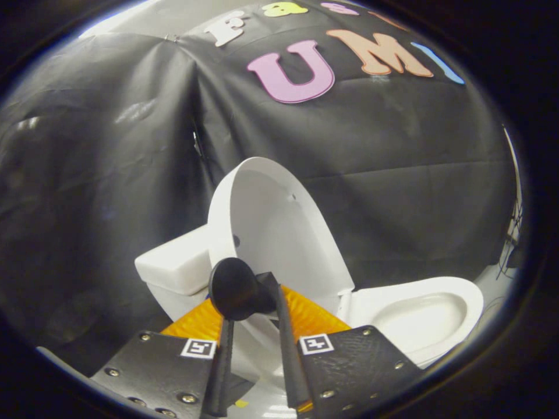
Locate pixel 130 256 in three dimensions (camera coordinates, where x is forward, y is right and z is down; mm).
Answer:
(453, -466, 168)

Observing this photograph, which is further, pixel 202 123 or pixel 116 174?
pixel 202 123

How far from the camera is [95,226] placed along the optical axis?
0.38m

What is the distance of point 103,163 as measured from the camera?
400 mm

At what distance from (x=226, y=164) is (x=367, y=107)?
0.52 m

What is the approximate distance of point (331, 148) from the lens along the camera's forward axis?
0.52m

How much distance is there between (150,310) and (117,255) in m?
0.26

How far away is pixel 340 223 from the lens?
0.57 meters

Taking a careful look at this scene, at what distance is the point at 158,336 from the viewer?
0.05 metres

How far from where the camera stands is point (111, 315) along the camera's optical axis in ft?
1.18

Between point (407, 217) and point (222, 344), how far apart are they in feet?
1.90

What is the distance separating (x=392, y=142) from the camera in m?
0.44

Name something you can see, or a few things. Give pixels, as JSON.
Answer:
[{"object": "white cistern", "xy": [173, 265]}, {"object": "white oval plastic toilet lid", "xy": [278, 227]}, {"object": "round black knob", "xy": [233, 288]}, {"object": "open seat", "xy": [418, 314]}]

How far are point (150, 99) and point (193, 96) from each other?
17.6 cm

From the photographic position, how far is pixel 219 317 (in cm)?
8.7

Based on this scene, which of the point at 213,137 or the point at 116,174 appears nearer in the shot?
the point at 116,174

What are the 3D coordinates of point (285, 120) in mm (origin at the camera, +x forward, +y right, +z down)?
(543, 25, -322)
